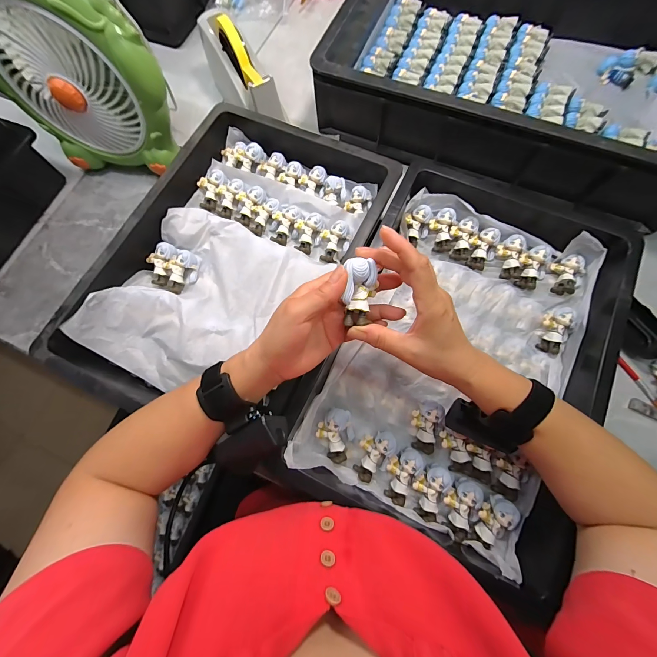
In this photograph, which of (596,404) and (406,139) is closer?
(596,404)

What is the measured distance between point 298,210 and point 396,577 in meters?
0.43

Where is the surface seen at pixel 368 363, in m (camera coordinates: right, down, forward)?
(0.054, 0.047, 0.395)

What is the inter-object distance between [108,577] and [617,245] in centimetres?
61.4

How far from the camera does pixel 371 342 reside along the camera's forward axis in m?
0.27

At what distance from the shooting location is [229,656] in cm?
16.3

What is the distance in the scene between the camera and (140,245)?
0.42m

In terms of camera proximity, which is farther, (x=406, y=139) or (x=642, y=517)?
(x=406, y=139)

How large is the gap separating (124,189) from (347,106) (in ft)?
1.36

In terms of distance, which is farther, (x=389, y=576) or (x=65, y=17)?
(x=65, y=17)

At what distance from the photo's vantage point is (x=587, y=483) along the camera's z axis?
245mm

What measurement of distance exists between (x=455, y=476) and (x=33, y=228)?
791 millimetres

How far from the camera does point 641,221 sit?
439mm

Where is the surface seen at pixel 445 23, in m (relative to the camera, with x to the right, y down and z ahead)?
(0.219, -0.572, 0.550)

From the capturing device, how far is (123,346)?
40.5cm

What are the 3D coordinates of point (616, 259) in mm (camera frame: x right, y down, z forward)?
(368, -89, 372)

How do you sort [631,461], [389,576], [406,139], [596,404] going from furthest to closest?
[406,139], [596,404], [631,461], [389,576]

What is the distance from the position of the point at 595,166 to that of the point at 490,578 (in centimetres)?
51.7

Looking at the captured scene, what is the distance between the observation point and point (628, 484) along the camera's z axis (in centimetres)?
23.8

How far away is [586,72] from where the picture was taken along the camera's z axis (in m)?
0.53

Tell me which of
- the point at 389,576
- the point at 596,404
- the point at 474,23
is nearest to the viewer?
the point at 389,576

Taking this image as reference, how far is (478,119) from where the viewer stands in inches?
16.12

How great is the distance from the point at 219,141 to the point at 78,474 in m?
0.47
